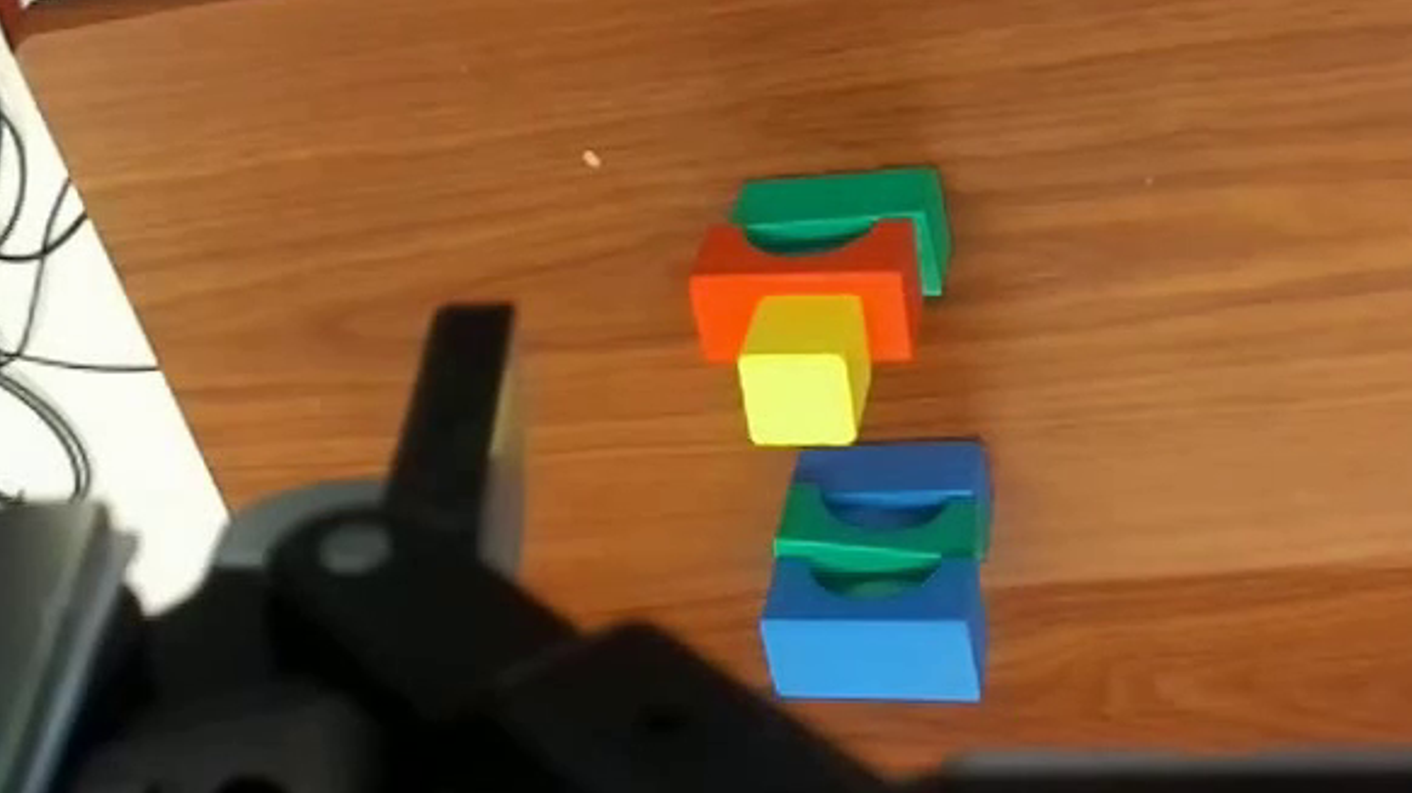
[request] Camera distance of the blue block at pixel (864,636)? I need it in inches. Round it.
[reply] 20 inches
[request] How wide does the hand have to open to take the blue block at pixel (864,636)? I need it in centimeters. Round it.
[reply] 3 centimeters
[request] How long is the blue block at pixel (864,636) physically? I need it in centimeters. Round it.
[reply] 6 centimeters
